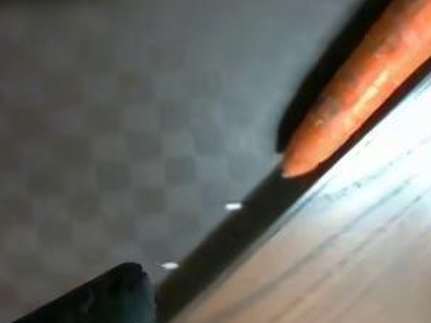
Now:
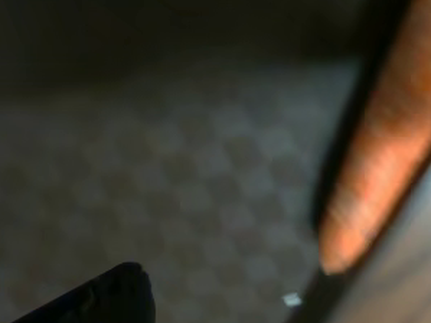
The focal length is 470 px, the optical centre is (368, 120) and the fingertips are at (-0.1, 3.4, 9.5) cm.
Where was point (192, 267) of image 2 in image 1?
[143, 157]
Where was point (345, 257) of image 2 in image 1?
[312, 161]
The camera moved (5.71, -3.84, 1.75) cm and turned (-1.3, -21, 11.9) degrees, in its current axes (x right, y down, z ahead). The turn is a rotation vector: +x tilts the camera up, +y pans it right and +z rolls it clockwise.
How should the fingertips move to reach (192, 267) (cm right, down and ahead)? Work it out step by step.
In image 1: (143, 157)
Lens distortion: small
With the camera's turn undone = (143, 157) rotated by (1.3, 21, -11.9) degrees = (339, 168)
Parallax in x = 339 - 192 = 147 px
Pixels from centre = 339 - 368 = -29 px
Depth = (focal length * move right - pixels from centre * move ahead) / parallax = (470 * 5.71 - (-29) * 1.75) / 147 = (2683.7 - (-50.75)) / 147 = 2734.45 / 147 = 18.6 cm
Right of the camera = (x - centre x) * depth / focal length = (192 - 368) * 18.6 / 470 = -7.0 cm
Down from the camera = (y - centre y) * depth / focal length = (267 - 120) * 18.6 / 470 = 5.8 cm
Offset = (right, down, depth) - fingertips = (-7.0, 5.8, 18.6) - (-0.1, 3.4, 9.5) = (-6.9, 2.4, 9.1) cm
Between the fingers? no
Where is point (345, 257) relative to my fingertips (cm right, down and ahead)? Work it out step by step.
In image 1: (312, 161)
Lens distortion: small
With the camera's turn undone = (312, 161) rotated by (1.3, 21, -11.9) degrees = (495, 144)
Parallax in x = 495 - 345 = 150 px
Pixels from centre = 495 - 368 = 127 px
Depth = (focal length * move right - pixels from centre * move ahead) / parallax = (470 * 5.71 - 127 * 1.75) / 150 = (2683.7 - 222.25) / 150 = 2461.45 / 150 = 16.4 cm
Right of the camera = (x - centre x) * depth / focal length = (345 - 368) * 16.4 / 470 = -0.8 cm
Down from the camera = (y - centre y) * depth / focal length = (257 - 120) * 16.4 / 470 = 4.8 cm
Offset = (right, down, depth) - fingertips = (-0.8, 4.8, 16.4) - (-0.1, 3.4, 9.5) = (-0.7, 1.4, 6.9) cm
Between the fingers? no
